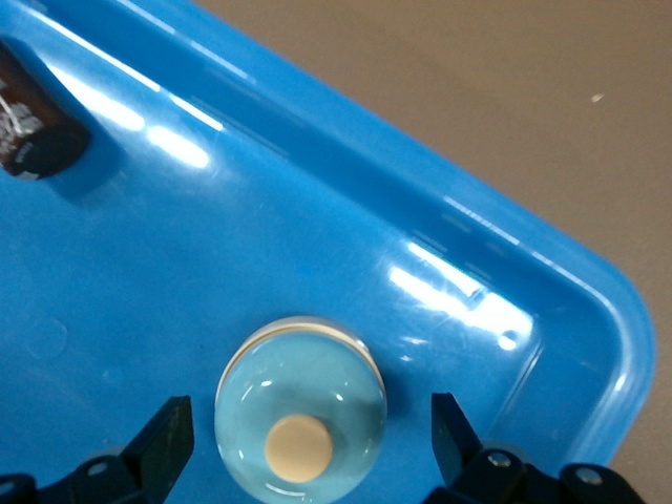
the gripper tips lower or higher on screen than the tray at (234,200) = lower
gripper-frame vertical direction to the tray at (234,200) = up
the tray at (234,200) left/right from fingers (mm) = 30 left
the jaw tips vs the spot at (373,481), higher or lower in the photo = higher
